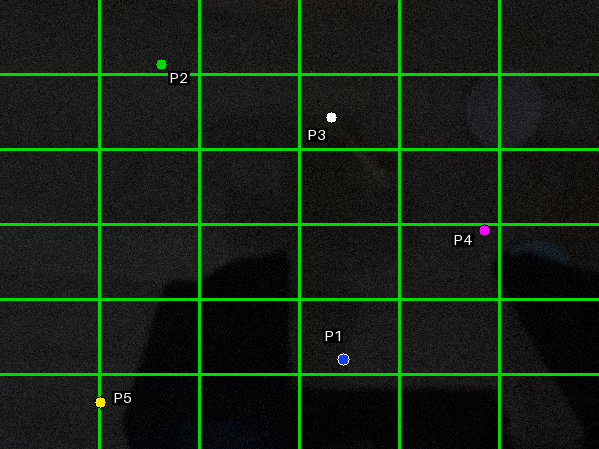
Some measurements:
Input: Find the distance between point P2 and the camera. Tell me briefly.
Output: Approximately 44.5 centimeters.
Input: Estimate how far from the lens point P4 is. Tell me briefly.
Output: Roughly 49.4 centimeters.
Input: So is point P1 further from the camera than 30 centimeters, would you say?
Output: yes
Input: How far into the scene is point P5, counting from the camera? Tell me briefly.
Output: 48.2 centimeters from the camera.
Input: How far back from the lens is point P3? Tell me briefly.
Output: Approximately 46.3 centimeters.
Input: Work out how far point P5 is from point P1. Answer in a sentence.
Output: They're about 26.6 centimeters apart.
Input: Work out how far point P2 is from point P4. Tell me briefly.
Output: Best guess: 37.6 centimeters.
